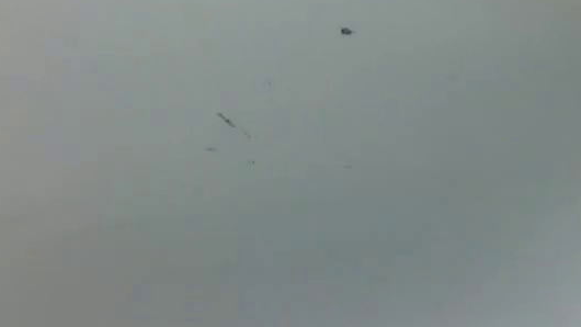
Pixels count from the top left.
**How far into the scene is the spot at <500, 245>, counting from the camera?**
13 inches

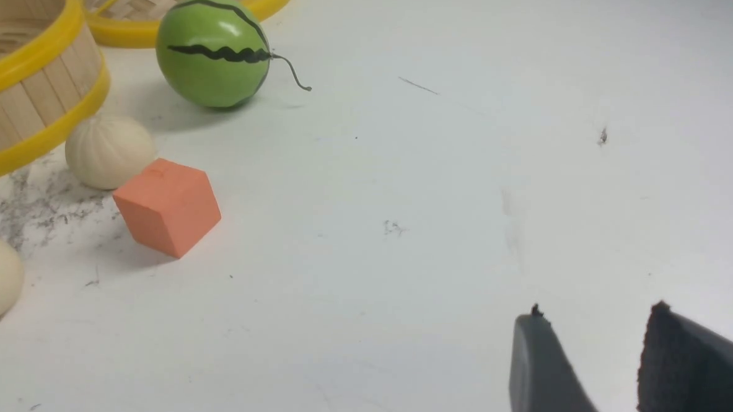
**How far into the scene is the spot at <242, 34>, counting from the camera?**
15 inches

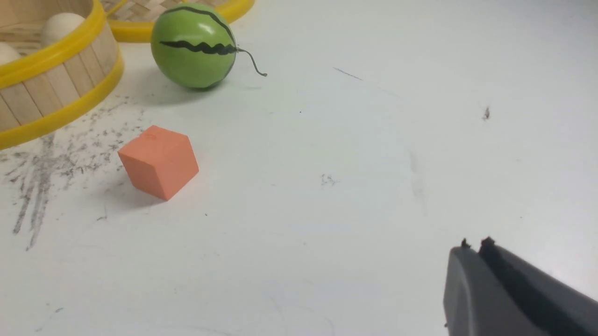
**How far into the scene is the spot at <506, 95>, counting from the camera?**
15 inches

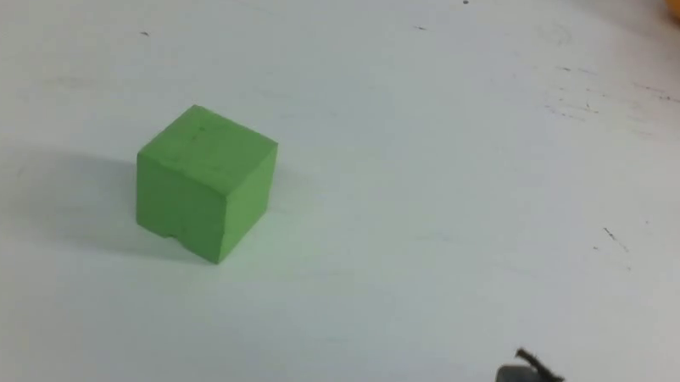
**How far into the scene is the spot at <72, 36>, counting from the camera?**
14 inches

